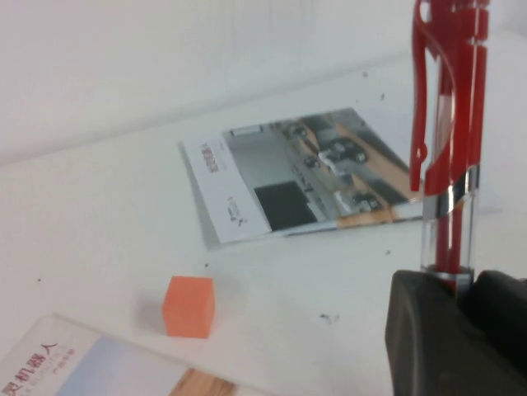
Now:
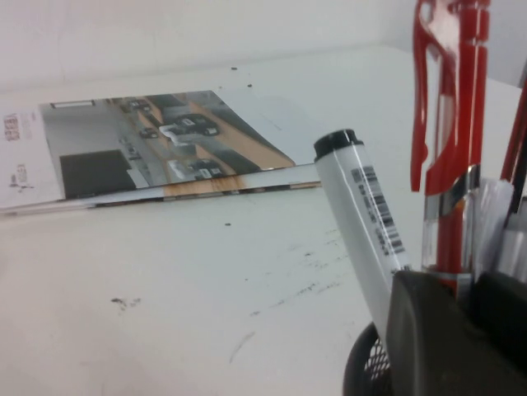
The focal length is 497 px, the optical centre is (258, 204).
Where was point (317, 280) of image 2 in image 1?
hidden
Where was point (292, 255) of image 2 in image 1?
hidden
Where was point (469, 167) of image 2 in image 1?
moved
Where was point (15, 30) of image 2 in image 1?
[198, 69]
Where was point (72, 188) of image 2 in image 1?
[273, 221]
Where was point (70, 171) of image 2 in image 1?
[266, 203]
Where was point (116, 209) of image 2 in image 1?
[305, 239]
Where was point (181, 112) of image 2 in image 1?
[332, 136]
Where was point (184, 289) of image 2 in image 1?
[368, 310]
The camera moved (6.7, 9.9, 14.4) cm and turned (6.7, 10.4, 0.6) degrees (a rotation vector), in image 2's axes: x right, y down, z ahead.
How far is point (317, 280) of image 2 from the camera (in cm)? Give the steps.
Same point in image 1: hidden, so can't triangulate
Estimated depth ≈ 34.1 cm
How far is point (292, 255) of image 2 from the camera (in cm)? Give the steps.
Same point in image 1: hidden, so can't triangulate
Estimated depth ≈ 36.6 cm
